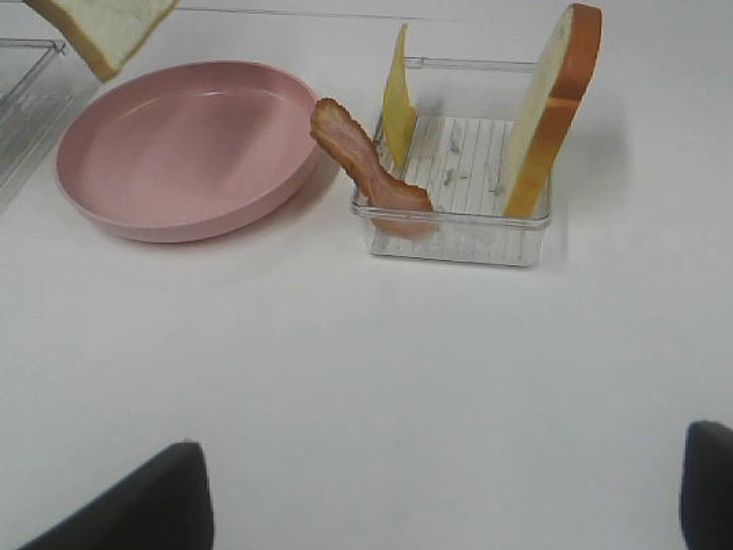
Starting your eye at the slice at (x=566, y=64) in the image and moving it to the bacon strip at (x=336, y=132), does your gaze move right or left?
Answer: left
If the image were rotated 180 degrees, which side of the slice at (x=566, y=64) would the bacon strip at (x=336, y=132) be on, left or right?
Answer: right
